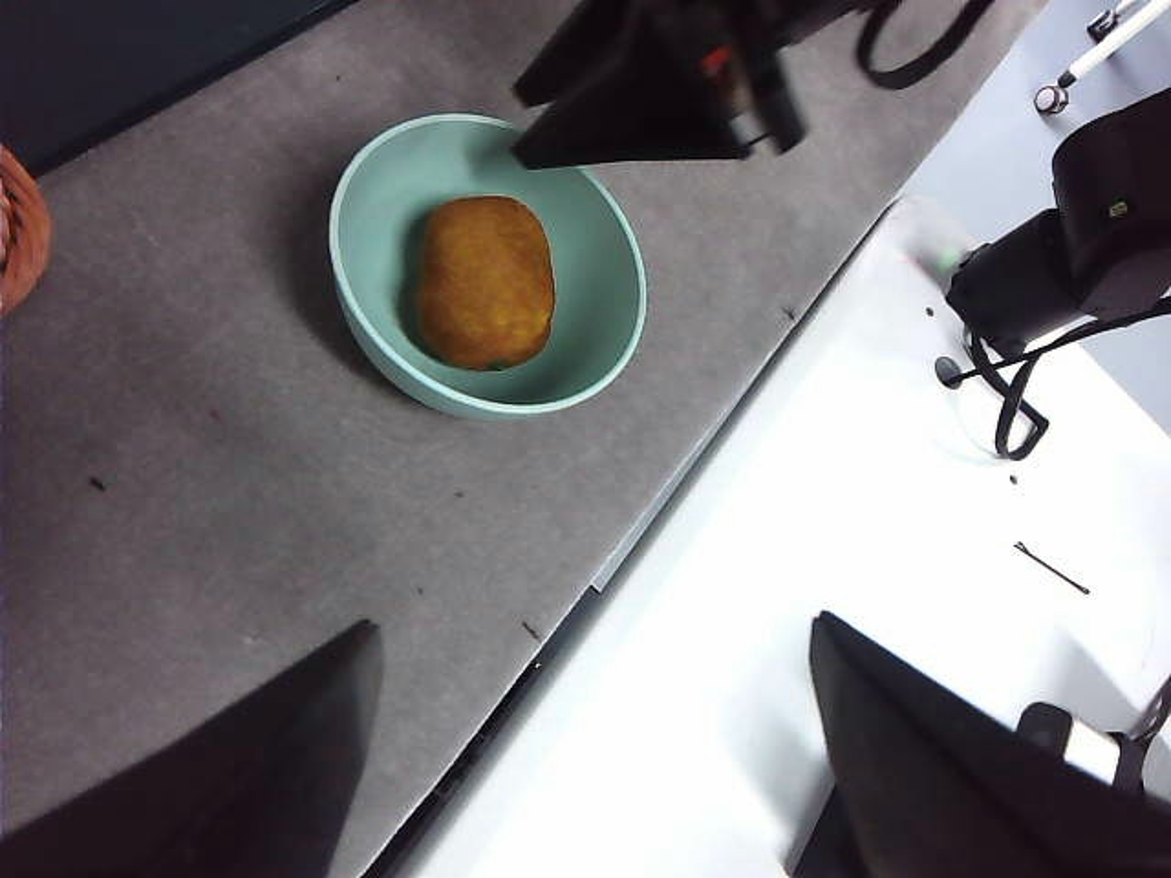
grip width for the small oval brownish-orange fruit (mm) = 53
